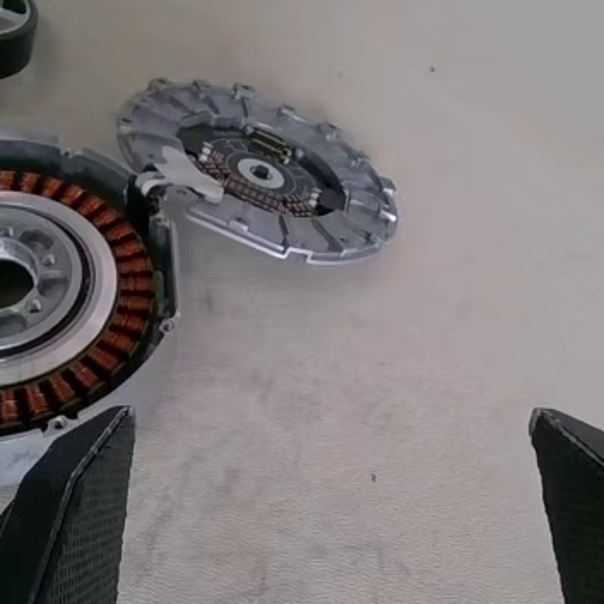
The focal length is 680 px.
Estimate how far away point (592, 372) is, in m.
0.21
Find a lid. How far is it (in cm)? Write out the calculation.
Location: (271, 177)
Edge pixels: (124, 109), (393, 232)
Span in the image = sqrt((393 - 124)^2 + (232 - 109)^2) = 296 px
Real span ≈ 9.1 cm
Distance from the camera = focal length * real span / span in the image = 680 * 9.1 / 296 = 20.9 cm
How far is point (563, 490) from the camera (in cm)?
9.6
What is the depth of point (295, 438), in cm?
18.0
